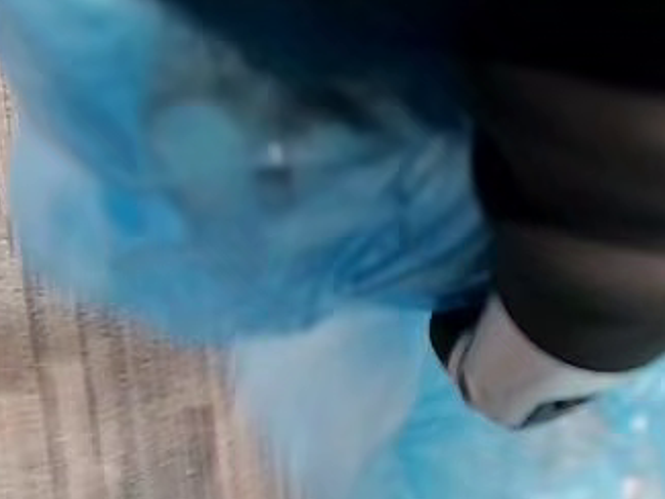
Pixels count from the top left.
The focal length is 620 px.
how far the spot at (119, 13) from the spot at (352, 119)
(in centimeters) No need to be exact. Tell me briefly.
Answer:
The segment joining the spot at (119, 13) and the spot at (352, 119) has a length of 3cm.
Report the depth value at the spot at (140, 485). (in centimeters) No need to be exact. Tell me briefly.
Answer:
The spot at (140, 485) appears at a camera distance of 57cm.
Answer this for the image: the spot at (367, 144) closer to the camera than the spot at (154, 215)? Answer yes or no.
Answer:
Yes.
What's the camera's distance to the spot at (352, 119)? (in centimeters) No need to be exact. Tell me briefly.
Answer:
The distance between the lens and the spot at (352, 119) is 9cm.
